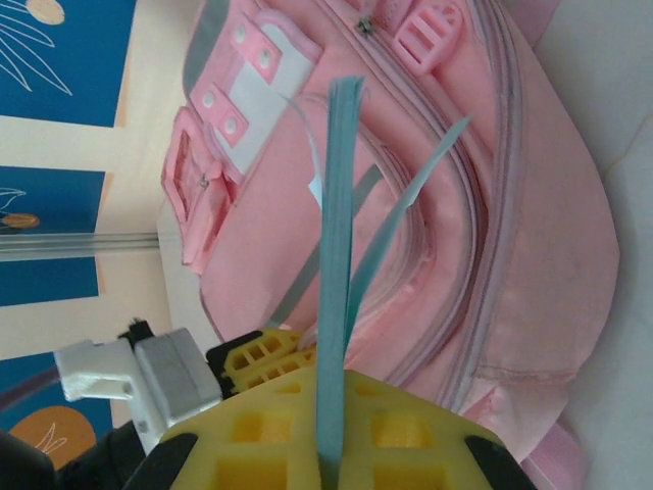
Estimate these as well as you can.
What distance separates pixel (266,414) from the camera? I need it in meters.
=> Pixel (266,414) sits about 0.071 m away.
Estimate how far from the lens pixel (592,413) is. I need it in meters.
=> Estimated at 0.204 m.
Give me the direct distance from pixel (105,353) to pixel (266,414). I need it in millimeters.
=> About 130 mm apart.
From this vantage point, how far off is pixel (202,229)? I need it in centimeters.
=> Its depth is about 35.3 cm.
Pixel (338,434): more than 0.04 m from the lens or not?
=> Yes
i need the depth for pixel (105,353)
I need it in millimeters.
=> 170 mm, roughly.
